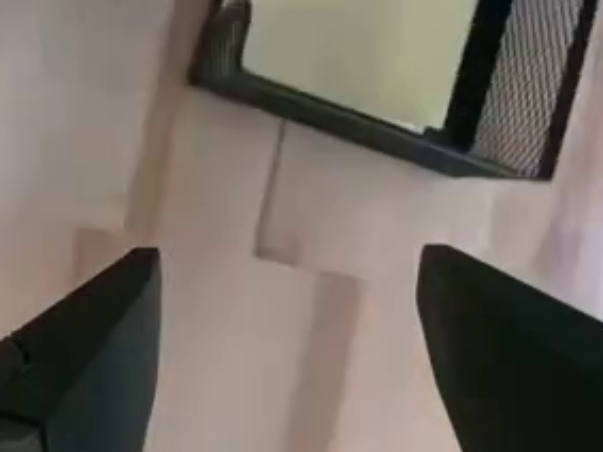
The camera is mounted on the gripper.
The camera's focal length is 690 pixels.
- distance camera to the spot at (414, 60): 242 mm
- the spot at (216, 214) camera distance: 223 mm
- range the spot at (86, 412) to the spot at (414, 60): 200 mm
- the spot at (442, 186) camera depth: 253 mm
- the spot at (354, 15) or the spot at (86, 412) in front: the spot at (86, 412)
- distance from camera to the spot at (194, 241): 221 mm
